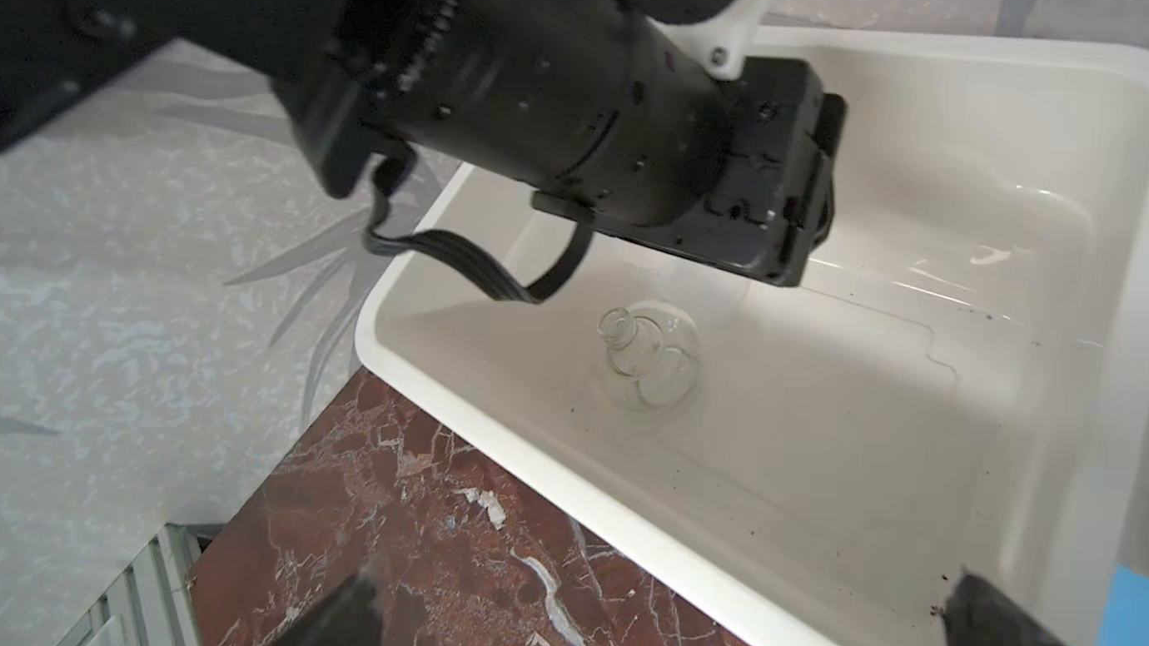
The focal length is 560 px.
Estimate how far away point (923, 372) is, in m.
0.35
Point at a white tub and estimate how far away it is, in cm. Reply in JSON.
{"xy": [912, 431], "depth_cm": 33.3}
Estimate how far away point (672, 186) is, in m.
0.18
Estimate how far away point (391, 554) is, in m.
0.43
